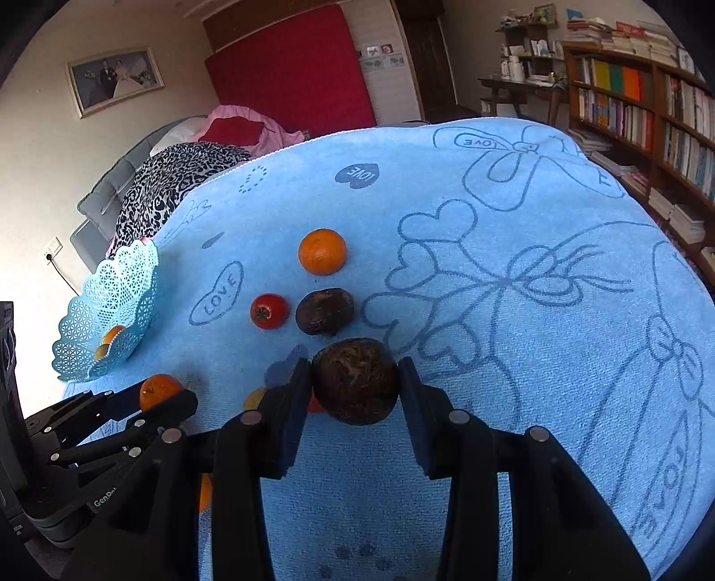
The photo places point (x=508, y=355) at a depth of 0.139 m.
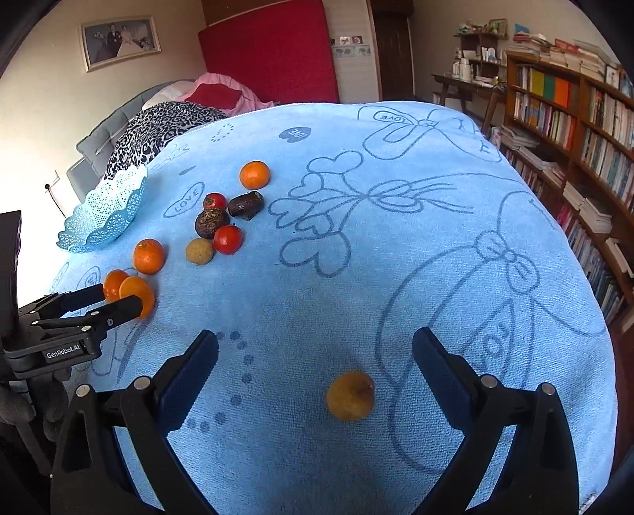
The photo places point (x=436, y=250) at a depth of 0.186 m.
